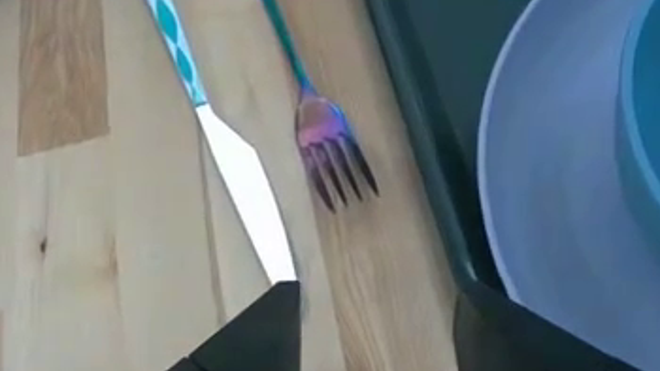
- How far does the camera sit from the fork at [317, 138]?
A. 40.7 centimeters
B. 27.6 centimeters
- B
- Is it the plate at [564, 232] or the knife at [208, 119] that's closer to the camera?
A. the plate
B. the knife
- A
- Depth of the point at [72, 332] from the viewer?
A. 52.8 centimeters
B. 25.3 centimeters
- B
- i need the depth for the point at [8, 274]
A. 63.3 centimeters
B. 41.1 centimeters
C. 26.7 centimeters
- C
